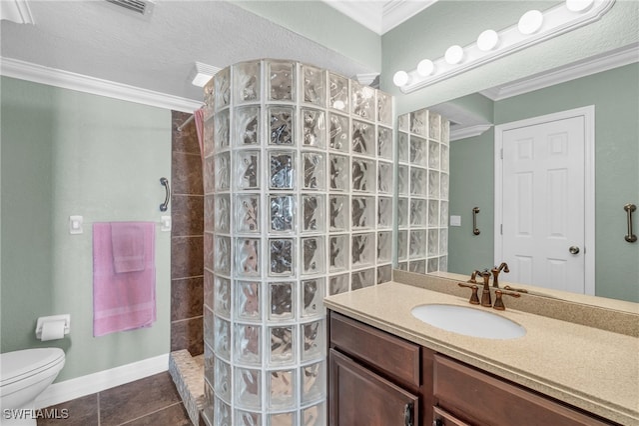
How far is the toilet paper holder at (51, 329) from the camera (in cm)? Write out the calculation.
Endpoints: (35, 327), (70, 327)
Physical size ≈ 23.7 cm
Size in pixels = 70 - 35 = 35 px
Focal length ≈ 280 px
Depth = focal length · physical size / size in pixels = 280 · 23.7 / 35 = 189.6 cm
